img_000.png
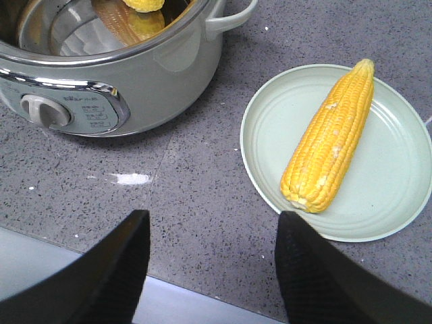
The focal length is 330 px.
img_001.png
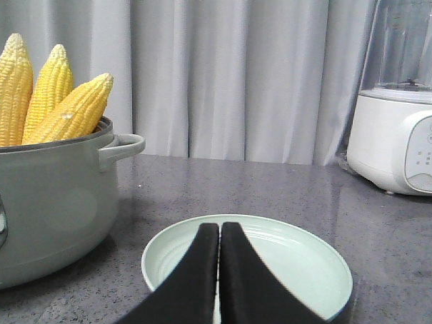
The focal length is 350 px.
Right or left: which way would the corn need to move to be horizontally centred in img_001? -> right
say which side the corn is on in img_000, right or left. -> right
